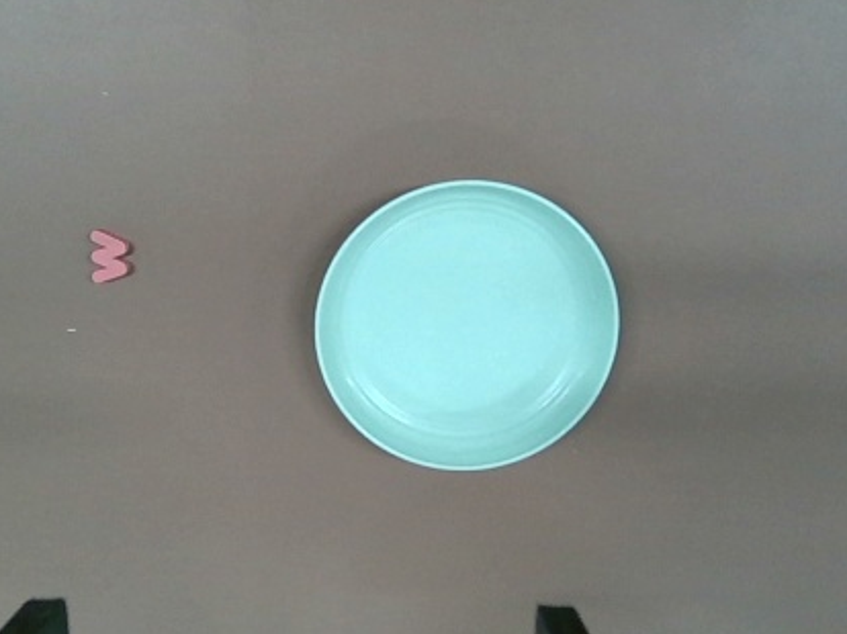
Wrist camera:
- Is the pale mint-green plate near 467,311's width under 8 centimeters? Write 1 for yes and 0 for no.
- 0
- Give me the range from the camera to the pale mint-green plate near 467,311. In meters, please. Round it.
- 0.53 meters
